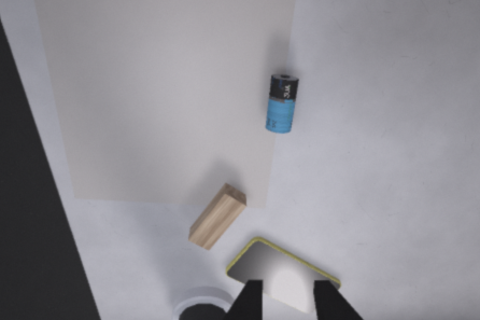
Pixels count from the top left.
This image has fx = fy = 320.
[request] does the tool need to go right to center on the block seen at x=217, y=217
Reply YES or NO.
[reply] NO
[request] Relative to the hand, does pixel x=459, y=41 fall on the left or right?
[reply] right
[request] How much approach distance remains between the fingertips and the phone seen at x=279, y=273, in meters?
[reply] approximately 0.244m
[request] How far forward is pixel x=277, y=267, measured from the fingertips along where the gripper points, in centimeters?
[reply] approximately 24.2cm
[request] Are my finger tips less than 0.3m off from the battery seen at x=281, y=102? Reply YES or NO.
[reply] YES
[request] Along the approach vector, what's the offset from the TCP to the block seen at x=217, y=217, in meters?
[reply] approximately 0.208m
